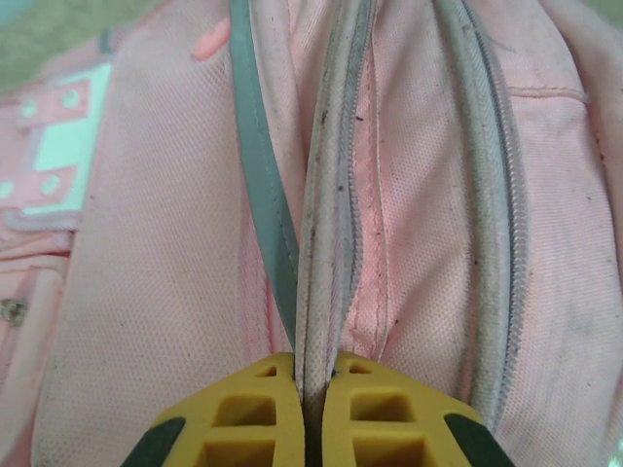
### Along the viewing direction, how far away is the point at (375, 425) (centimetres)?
Its depth is about 6.0 centimetres.

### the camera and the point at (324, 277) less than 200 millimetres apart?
Yes.

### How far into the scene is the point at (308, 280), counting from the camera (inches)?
Looks like 3.2 inches.

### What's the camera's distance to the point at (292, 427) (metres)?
It's roughly 0.060 metres from the lens.

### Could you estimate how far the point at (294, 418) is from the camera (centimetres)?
The point at (294, 418) sits about 6.3 centimetres away.

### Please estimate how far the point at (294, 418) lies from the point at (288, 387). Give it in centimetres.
roughly 1.0 centimetres

